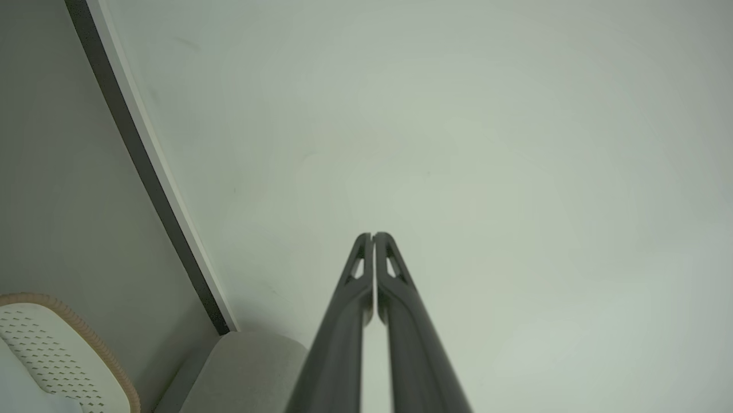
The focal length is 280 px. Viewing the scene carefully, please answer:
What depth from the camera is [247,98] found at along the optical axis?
1.650 ft

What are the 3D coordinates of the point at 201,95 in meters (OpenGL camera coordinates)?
(-0.303, 0.226, -0.502)

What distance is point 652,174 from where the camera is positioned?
547mm

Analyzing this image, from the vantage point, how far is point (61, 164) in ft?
1.399

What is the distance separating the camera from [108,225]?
509 millimetres

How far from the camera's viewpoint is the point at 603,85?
1.555 feet

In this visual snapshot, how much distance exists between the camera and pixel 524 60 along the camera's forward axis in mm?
462

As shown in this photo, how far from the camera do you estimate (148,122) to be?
526 mm

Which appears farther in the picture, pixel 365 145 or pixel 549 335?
pixel 549 335

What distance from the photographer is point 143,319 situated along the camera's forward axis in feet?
1.895

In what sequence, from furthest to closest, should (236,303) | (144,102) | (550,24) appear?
(236,303) > (144,102) > (550,24)

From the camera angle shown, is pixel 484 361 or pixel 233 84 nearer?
pixel 233 84

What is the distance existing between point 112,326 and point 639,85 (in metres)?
1.066

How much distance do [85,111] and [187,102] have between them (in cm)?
17.2

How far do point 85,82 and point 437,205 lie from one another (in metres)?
0.698

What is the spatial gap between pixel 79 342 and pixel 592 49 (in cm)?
87.0

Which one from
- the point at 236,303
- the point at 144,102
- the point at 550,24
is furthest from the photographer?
the point at 236,303

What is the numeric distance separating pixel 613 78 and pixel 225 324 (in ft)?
3.484

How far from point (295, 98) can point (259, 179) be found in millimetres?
184

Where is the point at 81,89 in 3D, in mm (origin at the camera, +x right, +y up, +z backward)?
(-499, 228, -459)

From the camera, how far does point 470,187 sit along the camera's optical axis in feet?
1.900

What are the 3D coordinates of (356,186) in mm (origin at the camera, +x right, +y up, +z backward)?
(-21, 69, -584)

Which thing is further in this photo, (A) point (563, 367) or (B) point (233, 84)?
(A) point (563, 367)
